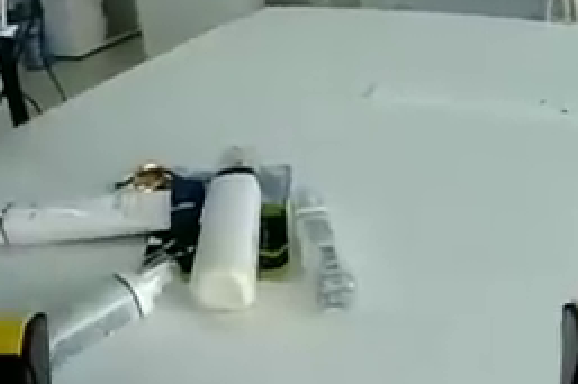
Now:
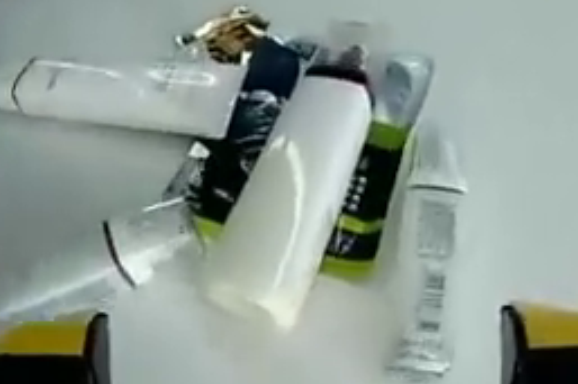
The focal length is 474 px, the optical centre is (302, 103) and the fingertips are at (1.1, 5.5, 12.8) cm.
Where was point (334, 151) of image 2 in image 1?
[246, 206]
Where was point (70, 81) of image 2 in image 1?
[45, 213]
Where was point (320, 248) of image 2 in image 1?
[256, 253]
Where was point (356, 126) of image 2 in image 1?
[255, 195]
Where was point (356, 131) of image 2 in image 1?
[255, 198]
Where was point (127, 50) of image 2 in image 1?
[72, 198]
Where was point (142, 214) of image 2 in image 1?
[138, 268]
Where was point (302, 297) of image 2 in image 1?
[254, 282]
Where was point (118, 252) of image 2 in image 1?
[132, 286]
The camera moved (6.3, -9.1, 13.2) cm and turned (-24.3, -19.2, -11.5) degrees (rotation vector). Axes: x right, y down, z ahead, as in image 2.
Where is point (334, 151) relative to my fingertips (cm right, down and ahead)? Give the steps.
Same point in image 1: (246, 206)
Lens distortion: small
Without the rotation = (246, 206) rotated by (24.3, 19.2, 11.5) degrees = (409, 4)
Disparity in y = 4 − 151 = -147 px
Pixels from centre = 4 − 103 = -99 px
Depth = (focal length × move down − pixels from centre × move ahead) / disparity = (474 × (-9.1) − (-99) × 13.2) / (-147) = (-4313.4 − (-1306.8)) / (-147) = -3006.6 / (-147) = 20.5 cm
Right of the camera = (x − centre x) × depth / focal length = (334 − 302) × 20.5 / 474 = 1.4 cm
Down from the camera = (y − centre y) × depth / focal length = (151 − 103) × 20.5 / 474 = 2.1 cm
From the fingertips = (right, down, depth) − fingertips = (1.4, 2.1, 20.5) − (1.1, 5.5, 12.8) = (0.3, -3.4, 7.7) cm
Would closing now pinch that exact spot? no
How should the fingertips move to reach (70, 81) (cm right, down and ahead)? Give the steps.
Same point in image 1: (45, 213)
Lens distortion: too large to triangulate
Depth by eye ≈ 27.7 cm
Right of the camera ≈ -14.8 cm
Down from the camera ≈ -1.4 cm
From the fingertips = (right, down, depth) − fingertips = (-14.8, -1.4, 27.7) − (1.1, 5.5, 12.8) = (-15.9, -6.9, 14.9) cm
Would closing now pinch that exact spot? no
